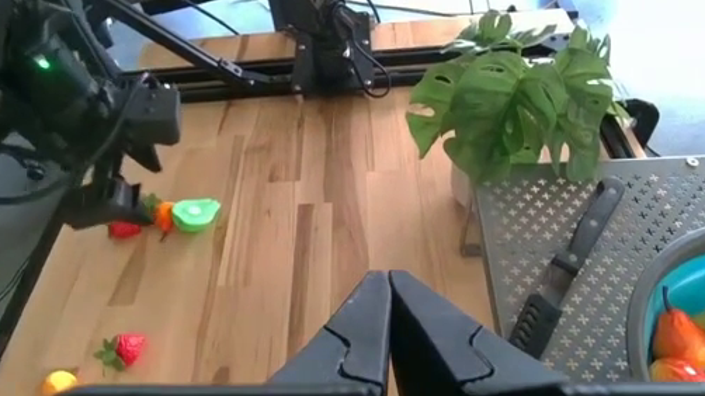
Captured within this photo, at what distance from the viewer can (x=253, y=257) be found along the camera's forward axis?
1.759 ft

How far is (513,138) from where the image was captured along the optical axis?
37.1cm

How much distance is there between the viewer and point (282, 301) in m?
0.498

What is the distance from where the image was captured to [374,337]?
7.0 cm

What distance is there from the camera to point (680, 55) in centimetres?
203.4

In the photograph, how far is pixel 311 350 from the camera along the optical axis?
2.58 inches

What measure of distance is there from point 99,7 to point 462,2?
7.146 feet

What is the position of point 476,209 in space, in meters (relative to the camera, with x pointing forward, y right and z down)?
(0.395, 0.108, 0.011)

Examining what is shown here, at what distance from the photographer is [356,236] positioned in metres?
0.544

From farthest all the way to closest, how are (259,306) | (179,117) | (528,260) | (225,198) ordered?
(225,198)
(259,306)
(179,117)
(528,260)

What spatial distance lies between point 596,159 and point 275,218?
35.9cm

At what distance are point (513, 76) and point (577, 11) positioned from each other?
2.315 metres

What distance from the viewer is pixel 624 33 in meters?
2.168

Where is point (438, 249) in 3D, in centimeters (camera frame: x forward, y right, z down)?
(52.3, 9.9, 5.9)

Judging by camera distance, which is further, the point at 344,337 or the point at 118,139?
the point at 118,139

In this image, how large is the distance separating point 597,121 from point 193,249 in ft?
1.477

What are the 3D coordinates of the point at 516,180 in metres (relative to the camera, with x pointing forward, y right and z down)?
(0.401, 0.144, -0.015)

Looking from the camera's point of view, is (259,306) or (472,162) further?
(259,306)

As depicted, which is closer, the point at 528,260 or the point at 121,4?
the point at 528,260

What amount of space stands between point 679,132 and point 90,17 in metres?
1.971

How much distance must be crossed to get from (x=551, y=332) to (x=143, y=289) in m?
0.432

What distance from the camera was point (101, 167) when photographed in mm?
411

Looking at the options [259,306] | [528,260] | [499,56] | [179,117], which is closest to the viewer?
[528,260]
